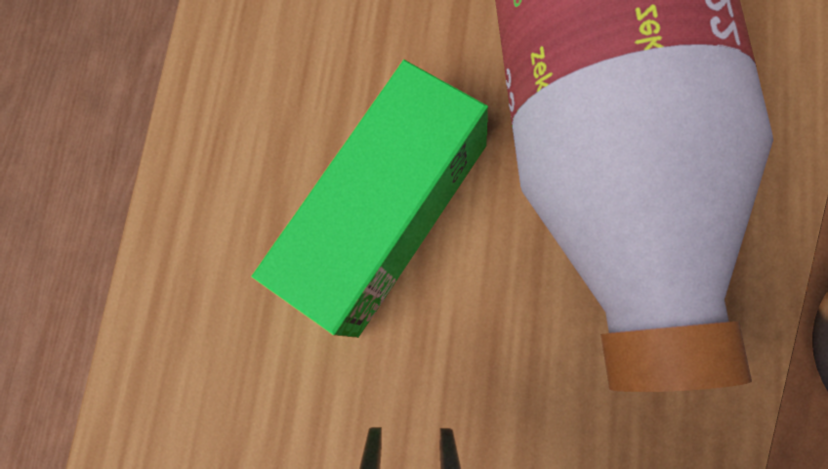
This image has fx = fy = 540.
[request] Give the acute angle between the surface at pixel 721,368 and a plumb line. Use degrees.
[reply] 72
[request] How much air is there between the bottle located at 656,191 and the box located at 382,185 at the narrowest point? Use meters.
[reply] 0.006
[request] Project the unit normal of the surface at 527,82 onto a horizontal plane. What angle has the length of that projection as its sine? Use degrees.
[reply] 62
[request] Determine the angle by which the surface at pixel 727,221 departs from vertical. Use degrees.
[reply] 50
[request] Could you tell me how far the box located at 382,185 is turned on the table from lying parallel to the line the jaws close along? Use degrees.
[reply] 57
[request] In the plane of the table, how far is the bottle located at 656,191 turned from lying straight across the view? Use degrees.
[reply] 85
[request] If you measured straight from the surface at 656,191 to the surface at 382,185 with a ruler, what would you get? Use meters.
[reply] 0.066
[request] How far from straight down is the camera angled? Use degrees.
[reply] 14
